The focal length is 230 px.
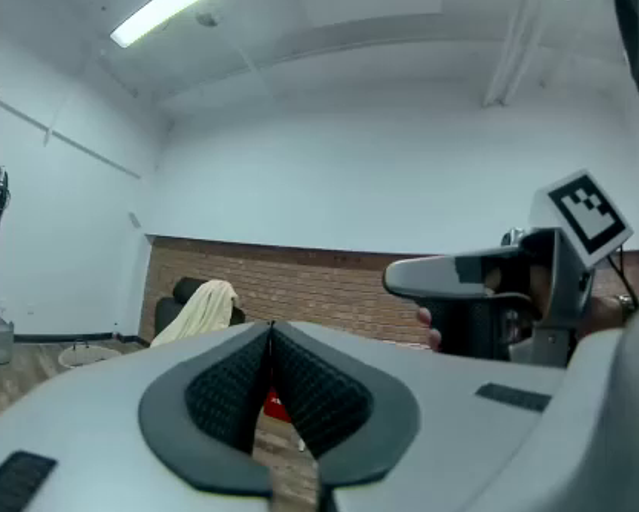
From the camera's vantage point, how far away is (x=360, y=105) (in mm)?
1827

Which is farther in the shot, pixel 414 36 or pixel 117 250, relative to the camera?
pixel 117 250

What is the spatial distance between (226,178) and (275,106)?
91.2 cm

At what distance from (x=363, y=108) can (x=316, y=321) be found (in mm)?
1847

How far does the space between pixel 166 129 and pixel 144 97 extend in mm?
509

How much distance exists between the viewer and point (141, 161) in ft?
6.695

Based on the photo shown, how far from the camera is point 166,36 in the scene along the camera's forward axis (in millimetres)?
1227

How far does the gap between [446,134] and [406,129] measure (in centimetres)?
32.5

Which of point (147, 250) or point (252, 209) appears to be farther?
point (147, 250)

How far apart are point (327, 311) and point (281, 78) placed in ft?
7.013

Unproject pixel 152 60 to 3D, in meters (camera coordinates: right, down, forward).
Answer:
(-1.656, -2.005, 1.455)

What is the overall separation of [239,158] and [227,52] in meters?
1.074

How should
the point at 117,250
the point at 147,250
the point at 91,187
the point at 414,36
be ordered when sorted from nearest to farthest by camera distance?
the point at 414,36 < the point at 91,187 < the point at 117,250 < the point at 147,250

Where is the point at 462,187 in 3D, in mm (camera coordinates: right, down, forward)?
(1071, -462, 1597)

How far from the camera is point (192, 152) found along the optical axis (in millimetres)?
2176

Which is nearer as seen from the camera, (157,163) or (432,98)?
(432,98)

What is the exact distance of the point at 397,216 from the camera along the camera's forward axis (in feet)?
5.499

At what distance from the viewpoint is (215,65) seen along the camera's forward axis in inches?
65.98

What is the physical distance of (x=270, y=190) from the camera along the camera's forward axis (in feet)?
6.254

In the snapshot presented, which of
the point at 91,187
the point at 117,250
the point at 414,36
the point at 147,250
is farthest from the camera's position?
the point at 147,250

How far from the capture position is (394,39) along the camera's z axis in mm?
1329

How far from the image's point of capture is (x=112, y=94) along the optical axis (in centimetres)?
144.0

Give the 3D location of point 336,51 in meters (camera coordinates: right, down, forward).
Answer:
(0.220, -1.639, 1.473)
